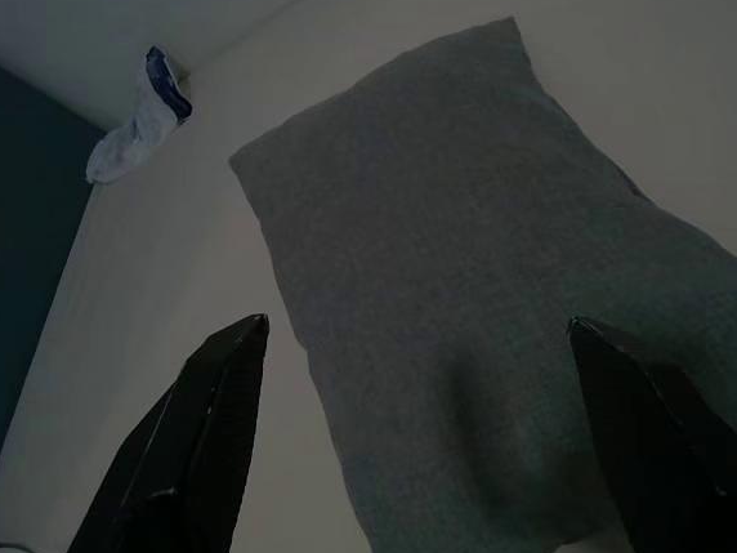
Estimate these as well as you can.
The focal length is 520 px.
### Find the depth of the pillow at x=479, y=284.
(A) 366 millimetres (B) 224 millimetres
B

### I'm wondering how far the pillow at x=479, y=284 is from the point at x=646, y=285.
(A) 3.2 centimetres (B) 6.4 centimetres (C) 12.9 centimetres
B

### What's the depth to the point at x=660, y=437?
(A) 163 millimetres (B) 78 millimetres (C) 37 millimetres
B

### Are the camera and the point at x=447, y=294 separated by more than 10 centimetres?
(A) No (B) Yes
B

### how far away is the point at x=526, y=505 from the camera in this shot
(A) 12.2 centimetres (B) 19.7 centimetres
B

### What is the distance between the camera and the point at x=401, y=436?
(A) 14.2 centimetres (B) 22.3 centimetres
B

